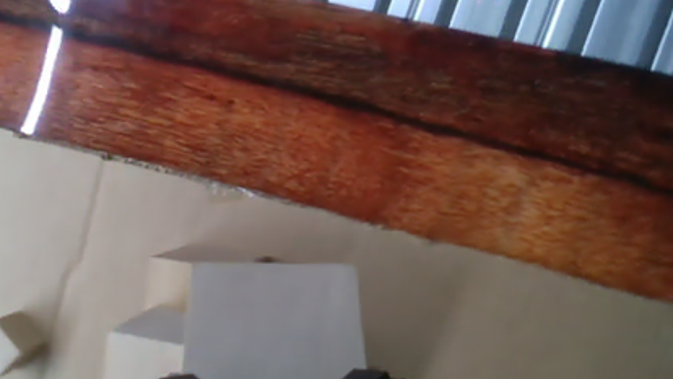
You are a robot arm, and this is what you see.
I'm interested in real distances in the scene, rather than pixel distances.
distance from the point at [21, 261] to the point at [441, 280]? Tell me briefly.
~298 millimeters
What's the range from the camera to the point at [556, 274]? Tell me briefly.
Looks like 459 millimeters.
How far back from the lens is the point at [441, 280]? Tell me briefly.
Roughly 470 millimeters.
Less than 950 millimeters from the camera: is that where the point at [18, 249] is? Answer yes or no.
yes
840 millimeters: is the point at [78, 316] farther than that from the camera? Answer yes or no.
no
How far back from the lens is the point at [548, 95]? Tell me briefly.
Maybe 459 millimeters.
